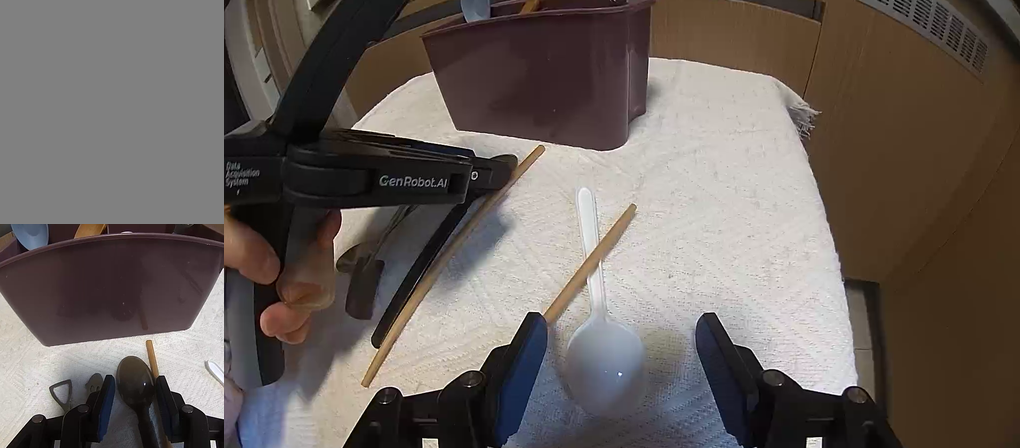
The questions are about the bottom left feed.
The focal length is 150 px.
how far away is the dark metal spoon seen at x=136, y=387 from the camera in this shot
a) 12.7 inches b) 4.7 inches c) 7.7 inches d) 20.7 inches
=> b
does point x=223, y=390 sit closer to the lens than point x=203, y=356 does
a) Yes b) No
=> a
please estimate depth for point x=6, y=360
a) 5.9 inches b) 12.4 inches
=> a
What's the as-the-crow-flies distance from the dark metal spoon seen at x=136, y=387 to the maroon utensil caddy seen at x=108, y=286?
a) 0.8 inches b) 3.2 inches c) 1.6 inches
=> b
